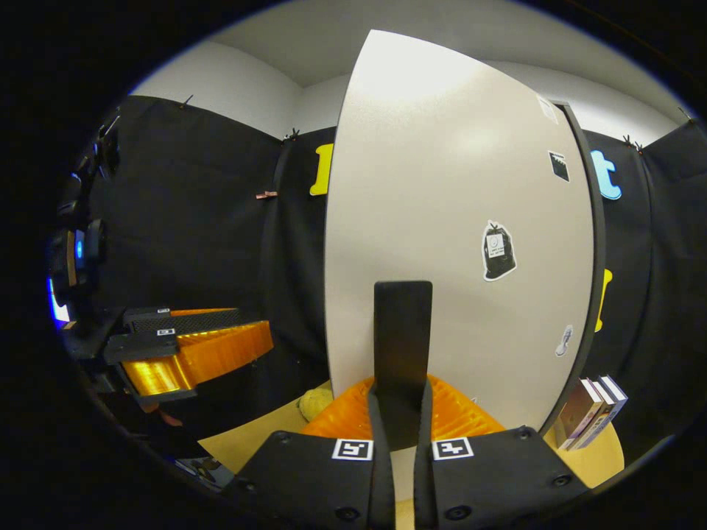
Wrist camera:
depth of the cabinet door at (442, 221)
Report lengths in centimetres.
15.4
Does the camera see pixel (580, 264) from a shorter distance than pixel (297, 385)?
Yes
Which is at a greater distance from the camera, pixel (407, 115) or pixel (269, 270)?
pixel (269, 270)
